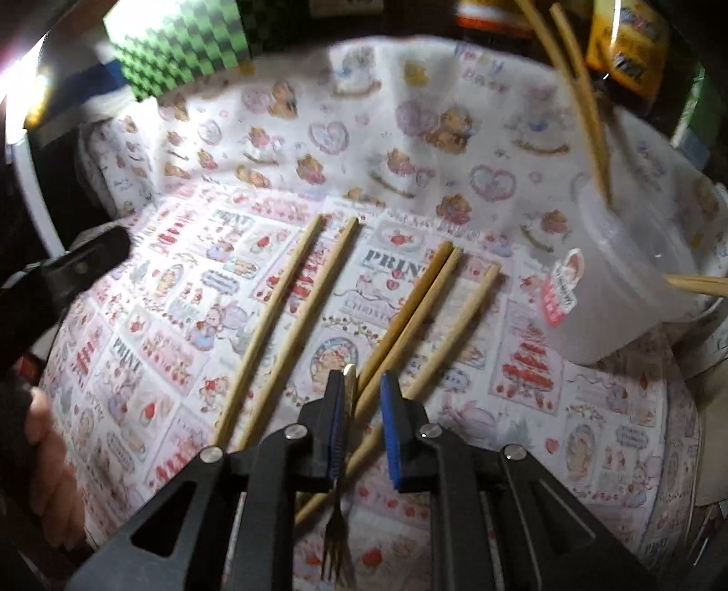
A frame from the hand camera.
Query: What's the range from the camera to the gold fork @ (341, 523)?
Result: 4.6 inches
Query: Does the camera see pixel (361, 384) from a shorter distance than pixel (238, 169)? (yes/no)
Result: yes
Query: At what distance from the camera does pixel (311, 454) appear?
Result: 2.8 inches
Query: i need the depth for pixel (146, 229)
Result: 10.1 inches
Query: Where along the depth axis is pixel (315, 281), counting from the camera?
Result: 7.6 inches
